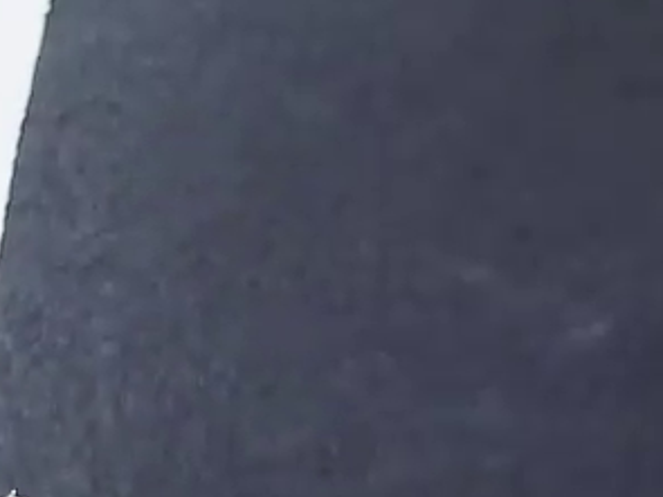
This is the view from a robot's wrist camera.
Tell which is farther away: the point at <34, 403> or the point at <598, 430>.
point at <34, 403>
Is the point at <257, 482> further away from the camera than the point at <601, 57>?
Nope.
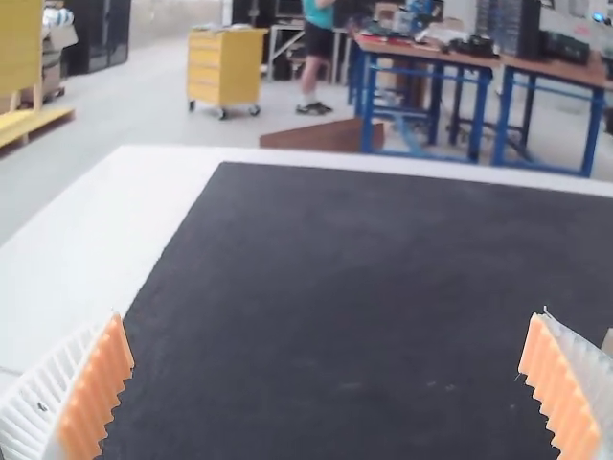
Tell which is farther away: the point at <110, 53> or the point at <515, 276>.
point at <110, 53>
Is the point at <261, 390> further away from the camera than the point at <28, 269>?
Nope.
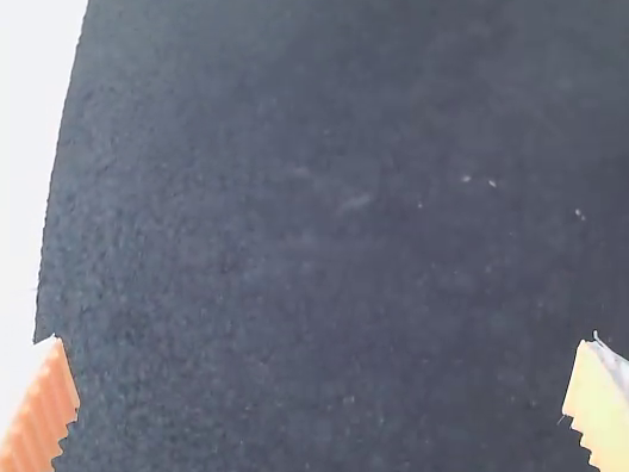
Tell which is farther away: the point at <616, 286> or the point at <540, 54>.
point at <540, 54>
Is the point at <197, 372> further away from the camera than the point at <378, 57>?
Nope.
